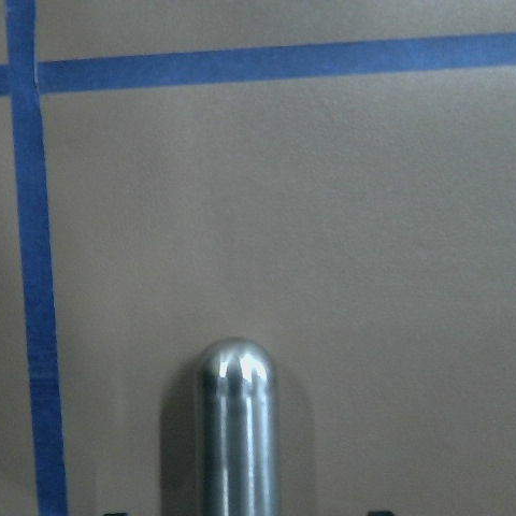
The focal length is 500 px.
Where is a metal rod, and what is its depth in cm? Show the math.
Pixel: (237, 375)
Opposite edges: (199, 427), (277, 426)
Size in pixels = sqrt((277 - 199)^2 + (427 - 426)^2) = 78 px
Real size: about 2.2 cm
Distance = focal length * real size / size in pixels = 500 * 2.2 / 78 = 14.1 cm
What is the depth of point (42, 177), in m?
0.16
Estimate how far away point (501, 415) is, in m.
0.15
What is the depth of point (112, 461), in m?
0.16
